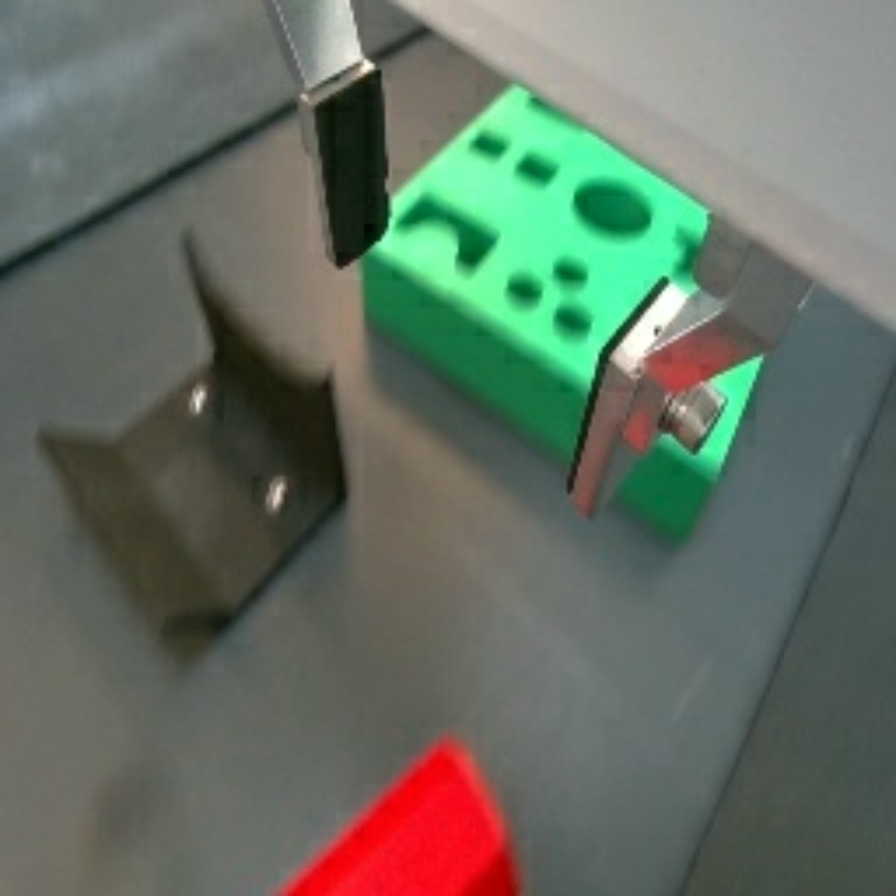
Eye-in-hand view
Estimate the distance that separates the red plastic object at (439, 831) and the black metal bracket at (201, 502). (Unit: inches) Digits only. 7.3
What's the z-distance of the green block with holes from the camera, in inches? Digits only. 13.0
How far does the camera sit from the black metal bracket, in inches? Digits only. 11.7
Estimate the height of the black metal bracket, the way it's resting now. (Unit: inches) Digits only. 2.3
